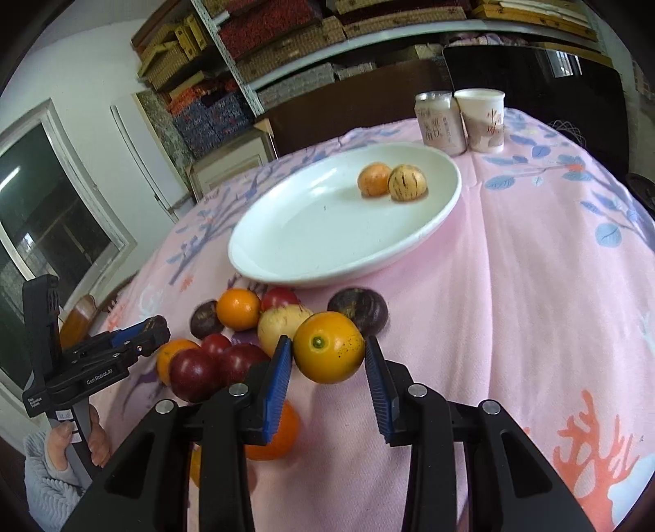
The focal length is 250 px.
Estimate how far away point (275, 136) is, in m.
1.087
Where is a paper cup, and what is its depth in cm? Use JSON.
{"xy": [483, 106], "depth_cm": 21.3}
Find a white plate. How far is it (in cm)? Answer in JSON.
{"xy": [312, 231], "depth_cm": 26.9}
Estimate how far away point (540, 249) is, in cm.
13.8
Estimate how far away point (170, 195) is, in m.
1.264
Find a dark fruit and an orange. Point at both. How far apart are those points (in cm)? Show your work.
Dark fruit: at (362, 305), depth ≈ 15.6 cm
Orange: at (237, 307), depth ≈ 19.4 cm
Difference across the image ≈ 9.5 cm
Depth difference = 19.4 - 15.6 = 3.8 cm
Total distance = sqrt(difference across the image^2 + depth difference^2) = sqrt(9.5^2 + 3.8^2) = 10.2 cm
